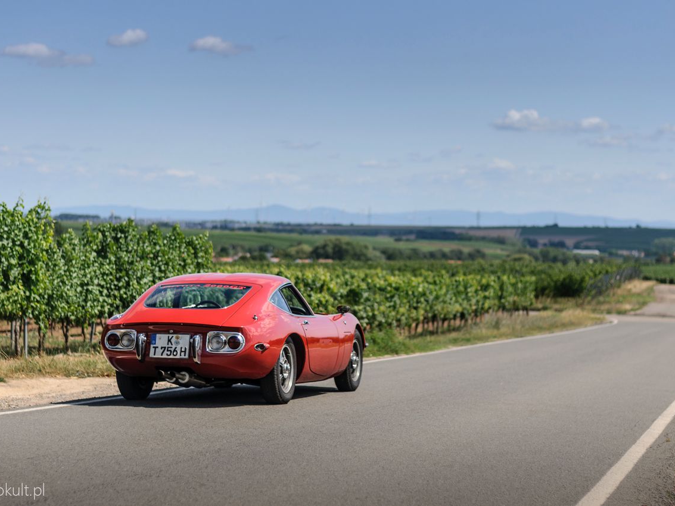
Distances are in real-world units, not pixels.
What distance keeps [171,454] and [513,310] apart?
53.0 metres

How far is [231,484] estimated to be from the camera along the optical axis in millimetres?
6578

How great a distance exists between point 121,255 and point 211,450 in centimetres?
1669

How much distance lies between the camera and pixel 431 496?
6490 millimetres

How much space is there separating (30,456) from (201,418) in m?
2.47

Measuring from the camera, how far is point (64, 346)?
21987mm

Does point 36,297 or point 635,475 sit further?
point 36,297

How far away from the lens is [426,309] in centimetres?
3900

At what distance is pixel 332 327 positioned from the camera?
12.0 meters

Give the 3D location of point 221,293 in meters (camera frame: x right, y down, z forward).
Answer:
(-1.48, 0.52, 11.46)

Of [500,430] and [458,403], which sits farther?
[458,403]

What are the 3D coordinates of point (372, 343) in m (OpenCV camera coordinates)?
(0.89, 2.34, 23.07)

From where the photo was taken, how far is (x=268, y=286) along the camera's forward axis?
1084 cm

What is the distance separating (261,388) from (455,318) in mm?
36665

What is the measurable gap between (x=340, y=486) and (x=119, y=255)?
18.1m

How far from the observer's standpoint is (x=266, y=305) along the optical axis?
34.3 feet

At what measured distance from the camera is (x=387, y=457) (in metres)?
7.84

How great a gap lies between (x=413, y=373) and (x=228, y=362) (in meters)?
6.86

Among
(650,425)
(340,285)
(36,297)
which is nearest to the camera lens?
(650,425)

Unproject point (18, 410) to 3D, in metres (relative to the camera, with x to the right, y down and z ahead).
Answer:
(-3.43, 1.70, 9.69)

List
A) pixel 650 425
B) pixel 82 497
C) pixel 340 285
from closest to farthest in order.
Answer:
pixel 82 497
pixel 650 425
pixel 340 285

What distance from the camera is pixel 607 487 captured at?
709cm

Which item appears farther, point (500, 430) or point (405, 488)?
point (500, 430)
